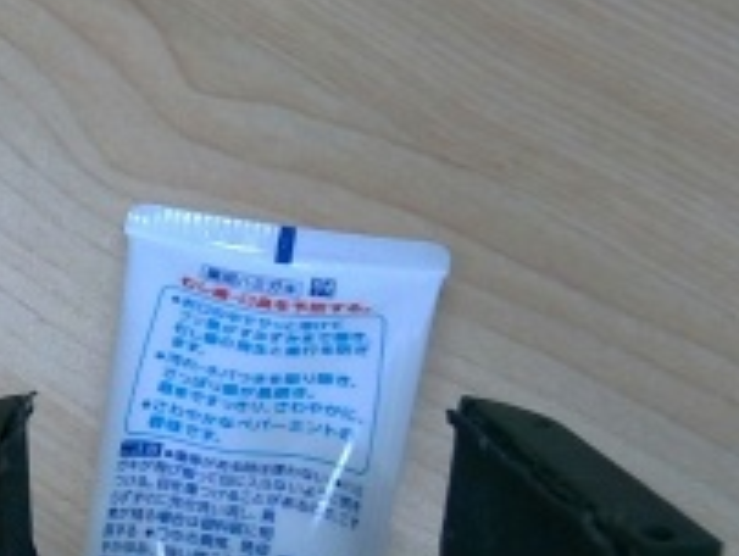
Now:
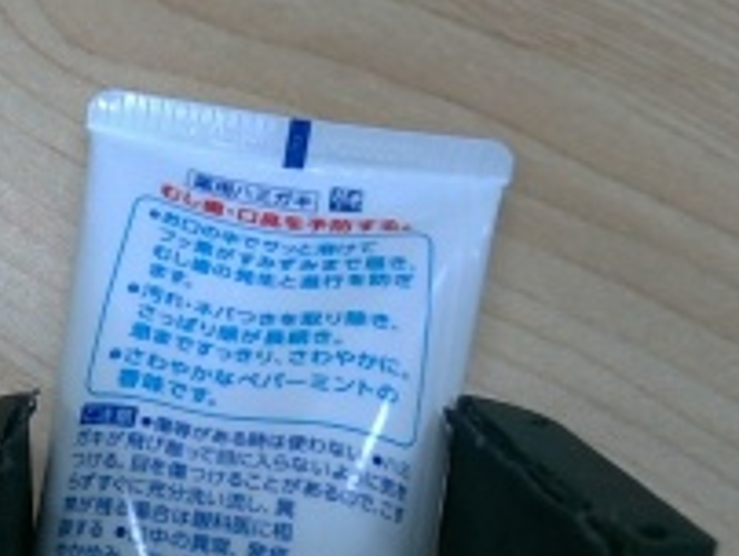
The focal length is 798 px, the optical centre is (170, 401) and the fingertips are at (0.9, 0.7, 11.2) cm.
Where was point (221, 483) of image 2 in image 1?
[222, 498]
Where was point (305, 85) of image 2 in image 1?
[293, 198]
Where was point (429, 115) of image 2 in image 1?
[389, 220]
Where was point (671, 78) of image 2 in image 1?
[578, 192]
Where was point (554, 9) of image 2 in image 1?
[487, 139]
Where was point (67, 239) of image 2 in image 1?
[109, 316]
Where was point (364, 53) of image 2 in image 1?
[338, 173]
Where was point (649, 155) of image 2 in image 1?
[561, 251]
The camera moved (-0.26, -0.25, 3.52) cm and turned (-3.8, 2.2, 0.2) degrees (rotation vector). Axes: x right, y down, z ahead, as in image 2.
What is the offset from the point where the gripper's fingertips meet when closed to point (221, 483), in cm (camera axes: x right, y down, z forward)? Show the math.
Same point in image 1: (222, 498)
Lens distortion: small
Without the rotation = (222, 498) rotated by (3.8, -2.2, -0.2) degrees = (191, 444)
Parallax in y = 444 - 483 = -39 px
Pixels from centre = 444 - 401 = 43 px
Depth = (focal length * move down - pixels from centre * move ahead) / parallax = (798 * (-0.25) - 43 * 3.52) / (-39) = (-199.5 - 151.36) / (-39) = -350.86 / (-39) = 9.0 cm
Right of the camera = (x - centre x) * depth / focal length = (221 - 170) * 9.0 / 798 = 0.6 cm
Down from the camera = (y - centre y) * depth / focal length = (483 - 401) * 9.0 / 798 = 0.9 cm
Offset = (right, down, depth) - fingertips = (0.6, 0.9, 9.0) - (0.9, 0.7, 11.2) = (-0.3, 0.2, -2.2) cm
If I closed now, would that point be between the fingertips? yes
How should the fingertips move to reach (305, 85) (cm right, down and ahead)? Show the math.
Same point in image 1: (293, 198)
Lens distortion: small
Without the rotation = (293, 198) rotated by (3.8, -2.2, -0.2) degrees = (263, 141)
Parallax in y = 141 - 85 = 56 px
Pixels from centre = 141 - 401 = -260 px
Depth = (focal length * move down - pixels from centre * move ahead) / parallax = (798 * (-0.25) - (-260) * 3.52) / 56 = (-199.5 - (-915.2)) / 56 = 715.7 / 56 = 12.8 cm
Right of the camera = (x - centre x) * depth / focal length = (305 - 170) * 12.8 / 798 = 2.2 cm
Down from the camera = (y - centre y) * depth / focal length = (85 - 401) * 12.8 / 798 = -5.1 cm
Offset = (right, down, depth) - fingertips = (2.2, -5.1, 12.8) - (0.9, 0.7, 11.2) = (1.3, -5.8, 1.6) cm
If I closed now, would that point be between the fingertips? no
